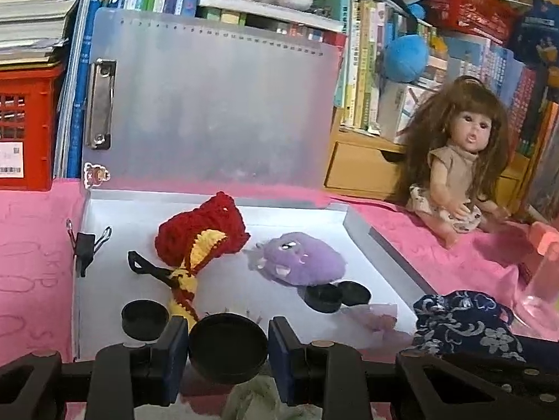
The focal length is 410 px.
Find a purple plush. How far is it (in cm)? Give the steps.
Pixel: (294, 258)
Endpoints: (261, 247), (344, 274)
Apparent size = sqrt((344 - 261)^2 + (274 - 247)^2) = 87 px
Real size: about 7.8 cm
Distance from the camera = focal length * real size / apparent size = 410 * 7.8 / 87 = 36.8 cm
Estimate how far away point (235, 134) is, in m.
0.512
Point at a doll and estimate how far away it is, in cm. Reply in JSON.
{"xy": [457, 134], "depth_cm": 53.7}
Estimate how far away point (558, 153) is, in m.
0.673
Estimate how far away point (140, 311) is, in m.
0.288
